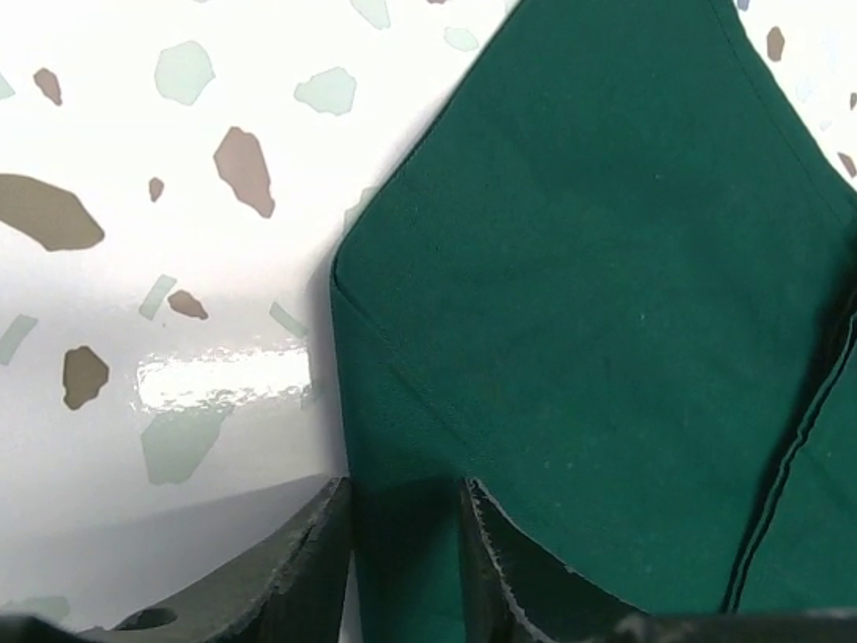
The fingertips would draw even with the green cloth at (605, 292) after a forward move of 71 millimetres.
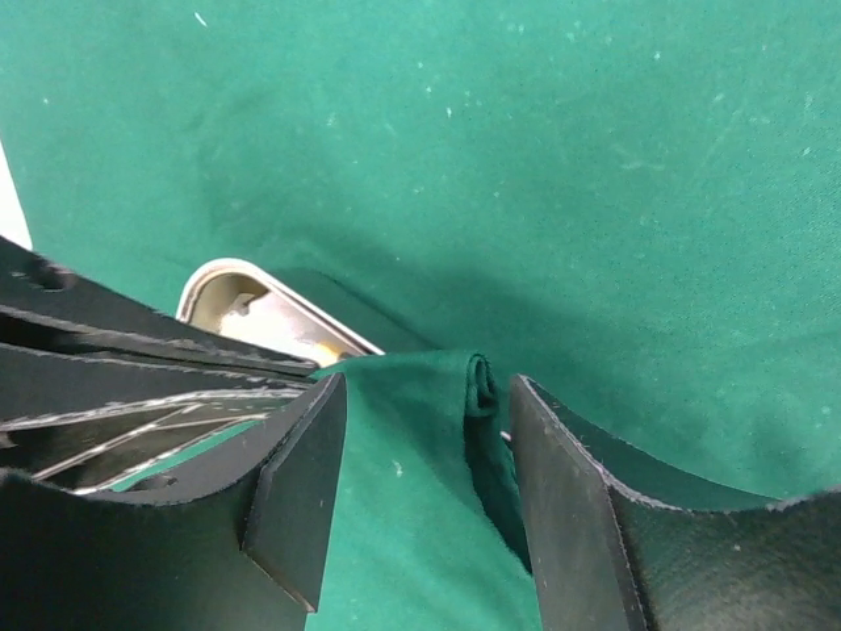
The fingertips would draw even with the green cloth at (582, 191) after a forward move of 71 millimetres.
